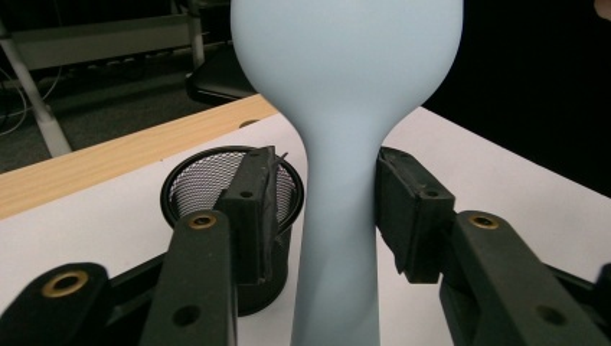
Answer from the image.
Range to point (108, 48)?
Options: 90 centimetres | 138 centimetres | 59 centimetres | 38 centimetres
138 centimetres
checking depth order, point (153, 192) or point (213, 42) nearer the camera?
Options: point (153, 192) | point (213, 42)
point (153, 192)
How do point (353, 330) and point (213, 229) compare, which is closer to the camera?
Options: point (353, 330) | point (213, 229)
point (213, 229)
Point (270, 13) — depth?
Options: 17 centimetres | 9 centimetres
9 centimetres
Give me the depth of point (355, 48).
Options: 2 centimetres | 8 centimetres | 3 centimetres | 5 centimetres
8 centimetres
